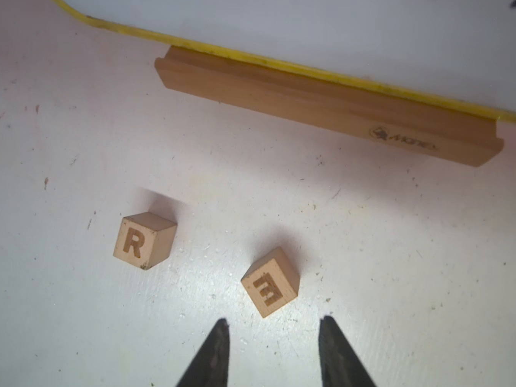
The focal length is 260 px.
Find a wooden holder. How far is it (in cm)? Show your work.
Position in the image: (326, 107)
Opposite edges: (154, 67), (503, 147)
Span in pixels = √((503 - 154)² + (147 - 67)²) = 358 px
Actual span ≈ 20.3 cm
Depth = focal length · actual span / span in pixels = 260 · 20.3 / 358 = 14.7 cm
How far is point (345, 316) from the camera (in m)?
0.200
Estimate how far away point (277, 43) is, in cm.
14.1
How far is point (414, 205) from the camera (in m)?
0.190
